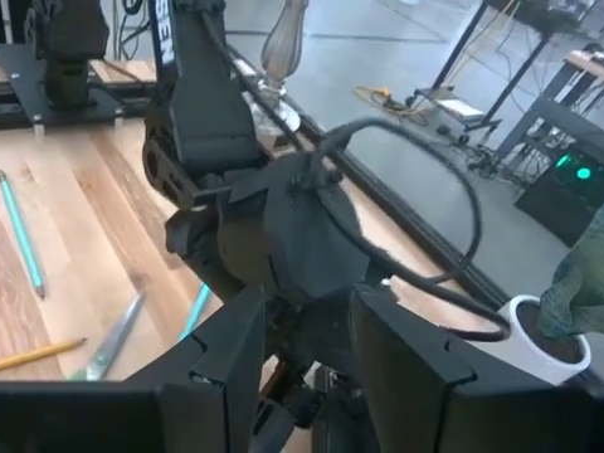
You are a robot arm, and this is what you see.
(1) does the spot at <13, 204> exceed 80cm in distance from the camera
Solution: no
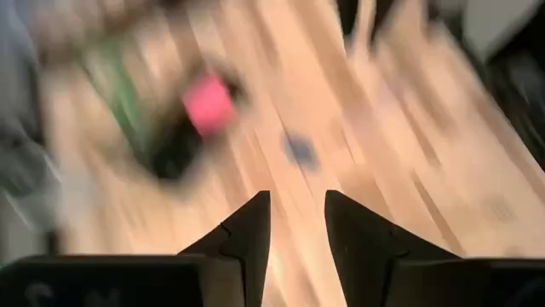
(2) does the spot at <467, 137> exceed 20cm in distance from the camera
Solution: yes
